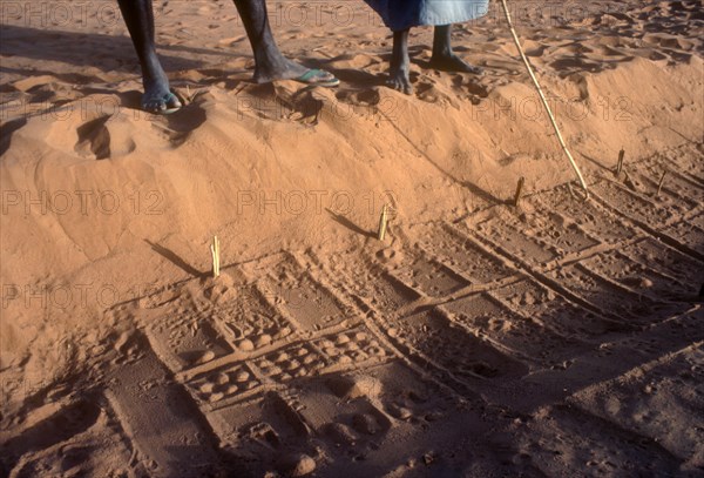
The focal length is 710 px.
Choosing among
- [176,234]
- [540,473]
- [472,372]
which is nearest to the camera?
[540,473]

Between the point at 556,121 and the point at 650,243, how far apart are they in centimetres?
108

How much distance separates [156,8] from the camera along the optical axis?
7.00 m

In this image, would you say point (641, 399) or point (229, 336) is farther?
point (229, 336)

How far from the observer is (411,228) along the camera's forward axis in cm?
364

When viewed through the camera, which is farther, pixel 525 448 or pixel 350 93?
pixel 350 93

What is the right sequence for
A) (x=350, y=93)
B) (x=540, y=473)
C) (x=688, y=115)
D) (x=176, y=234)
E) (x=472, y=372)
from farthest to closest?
(x=688, y=115)
(x=350, y=93)
(x=176, y=234)
(x=472, y=372)
(x=540, y=473)

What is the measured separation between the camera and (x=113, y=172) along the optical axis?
3193 millimetres

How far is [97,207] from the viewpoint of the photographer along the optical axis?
3.16 meters

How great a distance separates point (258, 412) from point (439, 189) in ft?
5.92

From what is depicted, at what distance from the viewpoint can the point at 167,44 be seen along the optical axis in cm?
580

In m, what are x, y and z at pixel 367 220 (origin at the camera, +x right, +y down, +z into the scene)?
(0.08, -0.10, 3.62)

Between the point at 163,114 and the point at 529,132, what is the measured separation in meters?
2.14

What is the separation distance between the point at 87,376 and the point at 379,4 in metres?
2.68

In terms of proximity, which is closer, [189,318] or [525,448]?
[525,448]

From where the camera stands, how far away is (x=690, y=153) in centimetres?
464

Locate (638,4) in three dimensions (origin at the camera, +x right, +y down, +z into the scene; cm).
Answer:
(305, -249, 749)

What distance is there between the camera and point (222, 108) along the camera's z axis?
12.0 ft

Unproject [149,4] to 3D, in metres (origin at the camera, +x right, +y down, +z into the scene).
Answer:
(-1.08, -1.25, 3.77)

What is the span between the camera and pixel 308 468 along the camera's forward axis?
2193 mm

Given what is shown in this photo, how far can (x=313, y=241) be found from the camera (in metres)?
3.46

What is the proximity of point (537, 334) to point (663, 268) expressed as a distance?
3.17 feet

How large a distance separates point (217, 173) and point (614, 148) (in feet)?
8.43
